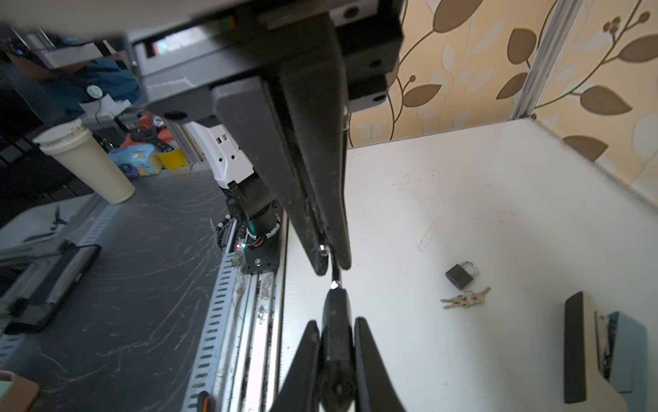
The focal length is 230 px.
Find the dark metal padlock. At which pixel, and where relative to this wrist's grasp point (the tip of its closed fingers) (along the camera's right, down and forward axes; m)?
(459, 277), offset (0.201, 0.068, 0.284)

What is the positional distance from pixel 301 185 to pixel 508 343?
15.31 inches

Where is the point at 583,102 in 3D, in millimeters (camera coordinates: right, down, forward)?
(599, -223, 562)

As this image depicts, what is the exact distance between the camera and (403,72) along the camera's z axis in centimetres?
62.7

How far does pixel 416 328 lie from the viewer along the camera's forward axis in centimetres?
34.6

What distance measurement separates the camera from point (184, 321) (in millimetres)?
390

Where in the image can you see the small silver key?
(334,283)

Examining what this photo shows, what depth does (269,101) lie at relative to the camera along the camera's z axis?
7.7 centimetres

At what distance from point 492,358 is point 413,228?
222 mm

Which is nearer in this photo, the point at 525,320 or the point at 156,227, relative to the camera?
the point at 525,320

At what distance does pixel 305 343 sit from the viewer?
0.255ft

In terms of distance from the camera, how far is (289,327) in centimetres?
36.9

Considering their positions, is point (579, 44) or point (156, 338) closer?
point (156, 338)

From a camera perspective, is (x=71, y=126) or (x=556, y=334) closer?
(x=556, y=334)

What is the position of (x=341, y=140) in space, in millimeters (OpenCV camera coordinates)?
(1, -20, 84)

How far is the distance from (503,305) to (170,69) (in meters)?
0.456

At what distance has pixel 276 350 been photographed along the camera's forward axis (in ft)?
1.141

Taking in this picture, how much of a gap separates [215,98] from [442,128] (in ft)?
2.619

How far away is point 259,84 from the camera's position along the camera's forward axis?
75mm
